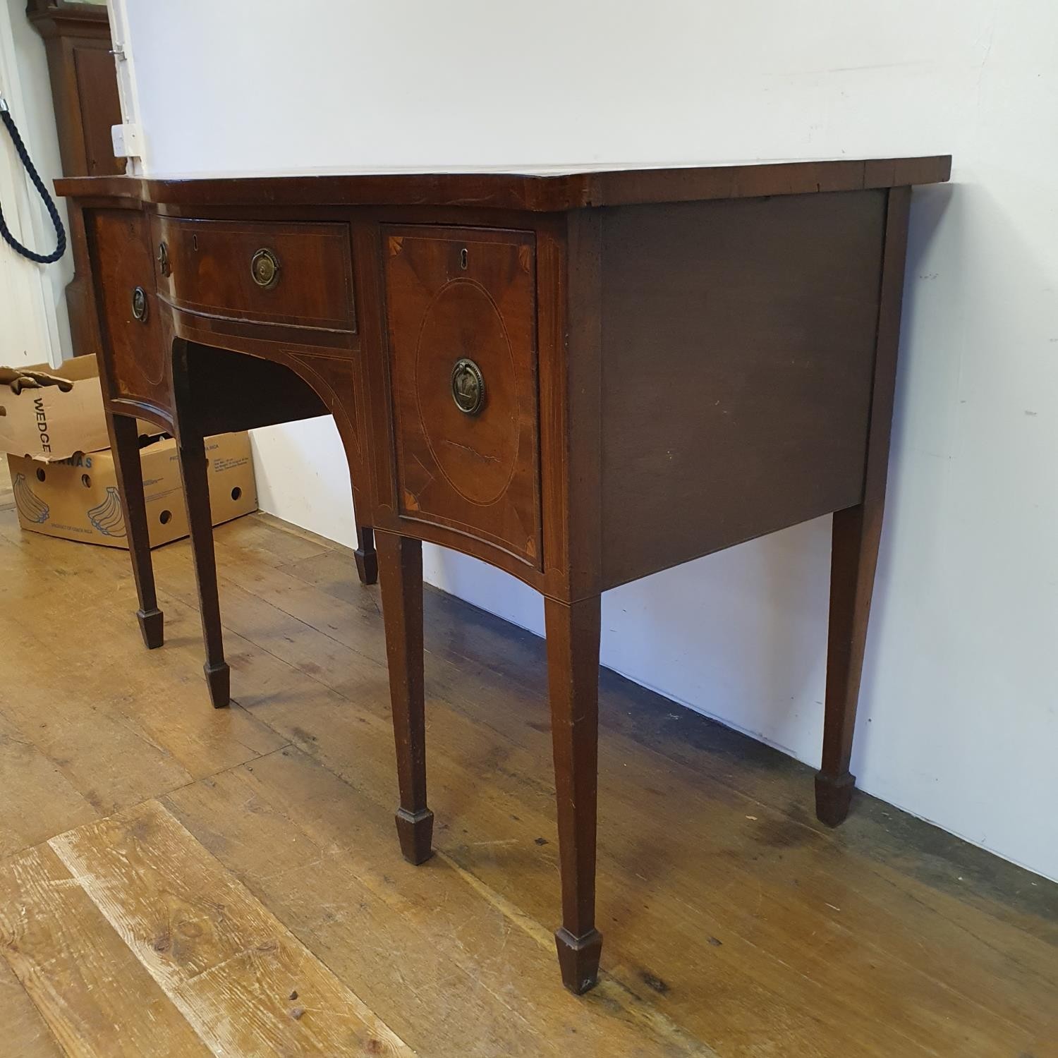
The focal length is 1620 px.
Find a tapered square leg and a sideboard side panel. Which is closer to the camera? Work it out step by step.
Tapered square leg: pixel (858, 542), depth ~ 222.2 cm
Sideboard side panel: pixel (732, 372), depth ~ 194.2 cm
Depths: 194.2 < 222.2
Closer to the camera: sideboard side panel
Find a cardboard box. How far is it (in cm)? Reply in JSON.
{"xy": [99, 499], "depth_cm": 373.9}
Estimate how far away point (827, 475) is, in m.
2.129
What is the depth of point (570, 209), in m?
1.717
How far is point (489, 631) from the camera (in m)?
3.129
